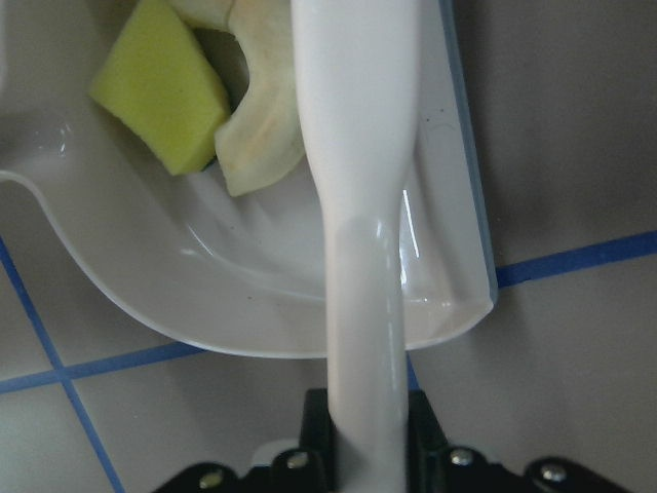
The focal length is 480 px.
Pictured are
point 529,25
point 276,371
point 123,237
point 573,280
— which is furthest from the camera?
point 276,371

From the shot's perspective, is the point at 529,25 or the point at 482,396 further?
the point at 482,396

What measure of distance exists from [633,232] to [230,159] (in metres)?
0.173

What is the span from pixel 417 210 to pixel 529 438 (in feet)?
0.418

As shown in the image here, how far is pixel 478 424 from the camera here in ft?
0.795

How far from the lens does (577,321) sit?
21.4cm

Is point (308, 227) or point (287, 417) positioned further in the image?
point (287, 417)

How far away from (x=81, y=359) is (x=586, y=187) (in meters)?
0.310

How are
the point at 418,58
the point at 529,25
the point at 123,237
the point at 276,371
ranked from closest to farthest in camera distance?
1. the point at 418,58
2. the point at 529,25
3. the point at 123,237
4. the point at 276,371

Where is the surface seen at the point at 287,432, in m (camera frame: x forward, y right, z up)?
(0.280, -0.025, -0.108)

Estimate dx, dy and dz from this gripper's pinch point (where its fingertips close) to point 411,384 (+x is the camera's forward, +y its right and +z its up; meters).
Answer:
(0.086, 0.030, -0.013)

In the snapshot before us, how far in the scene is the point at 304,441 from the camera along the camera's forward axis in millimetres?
125

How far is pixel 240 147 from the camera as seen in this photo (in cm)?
20.4

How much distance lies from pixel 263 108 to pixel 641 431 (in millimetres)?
224

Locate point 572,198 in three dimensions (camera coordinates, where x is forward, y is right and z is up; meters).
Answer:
(0.200, 0.102, 0.021)

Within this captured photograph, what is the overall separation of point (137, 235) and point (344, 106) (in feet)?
0.467

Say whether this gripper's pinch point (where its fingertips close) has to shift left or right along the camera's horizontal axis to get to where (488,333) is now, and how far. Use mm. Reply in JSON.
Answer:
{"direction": "right", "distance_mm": 63}

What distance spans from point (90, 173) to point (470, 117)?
0.176m

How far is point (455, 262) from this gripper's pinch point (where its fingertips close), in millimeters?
92

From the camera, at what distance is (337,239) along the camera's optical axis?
0.142 metres

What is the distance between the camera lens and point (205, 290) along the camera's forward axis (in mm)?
244

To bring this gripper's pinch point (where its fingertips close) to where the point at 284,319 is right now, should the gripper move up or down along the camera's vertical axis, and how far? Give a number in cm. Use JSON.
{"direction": "up", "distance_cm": 2.2}

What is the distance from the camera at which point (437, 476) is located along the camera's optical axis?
0.111m

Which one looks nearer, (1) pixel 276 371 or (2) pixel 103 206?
(2) pixel 103 206

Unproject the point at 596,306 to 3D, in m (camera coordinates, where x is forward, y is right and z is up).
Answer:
(0.209, 0.118, -0.026)

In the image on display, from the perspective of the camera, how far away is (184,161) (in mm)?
209

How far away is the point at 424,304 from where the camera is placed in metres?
0.230
